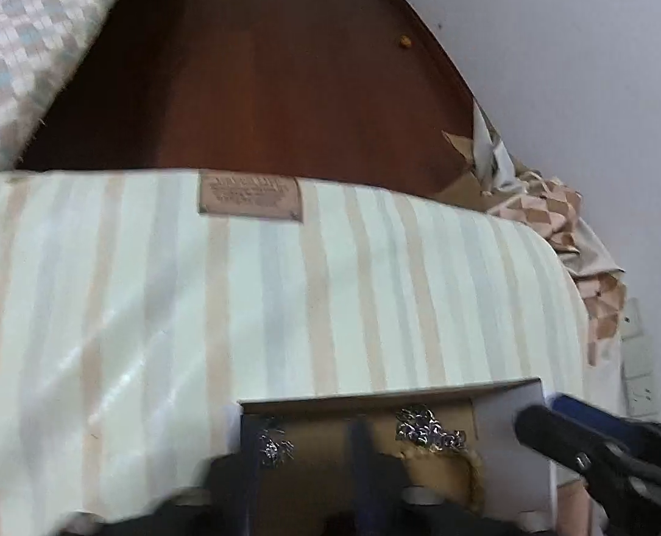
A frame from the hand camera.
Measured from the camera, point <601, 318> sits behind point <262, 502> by 0.441 m.
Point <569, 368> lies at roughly 0.292 m from the camera.
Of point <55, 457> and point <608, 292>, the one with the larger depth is point <608, 292>.
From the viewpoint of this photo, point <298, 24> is 1.234 m away.
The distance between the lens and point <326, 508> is 0.187 m.
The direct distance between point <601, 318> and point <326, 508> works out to 0.711 m.
